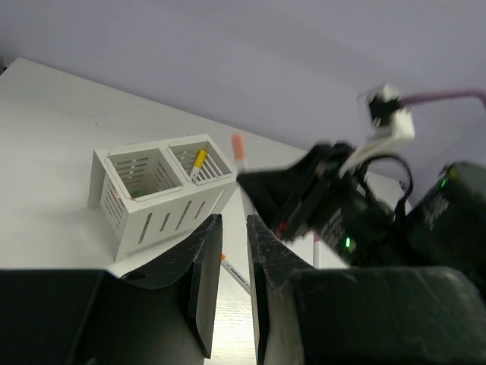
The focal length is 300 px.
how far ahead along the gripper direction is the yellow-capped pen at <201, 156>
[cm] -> 27.3 cm.
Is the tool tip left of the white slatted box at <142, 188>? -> No.
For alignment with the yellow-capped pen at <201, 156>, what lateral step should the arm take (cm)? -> Left: 6.6 cm.
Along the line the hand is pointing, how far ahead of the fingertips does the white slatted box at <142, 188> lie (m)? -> 0.227 m.
